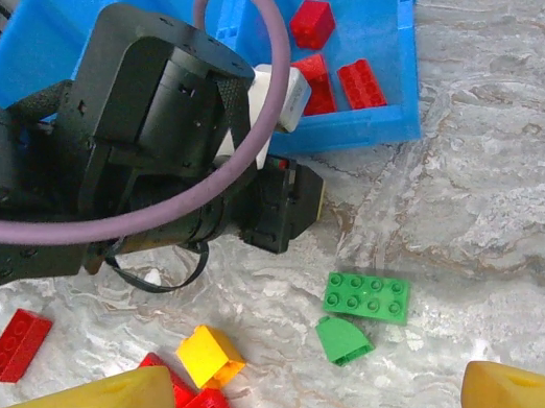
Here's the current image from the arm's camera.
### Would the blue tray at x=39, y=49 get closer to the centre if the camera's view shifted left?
yes

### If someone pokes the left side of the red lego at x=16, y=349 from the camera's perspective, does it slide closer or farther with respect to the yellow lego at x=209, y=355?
closer

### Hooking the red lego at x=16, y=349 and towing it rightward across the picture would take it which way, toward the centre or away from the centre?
toward the centre

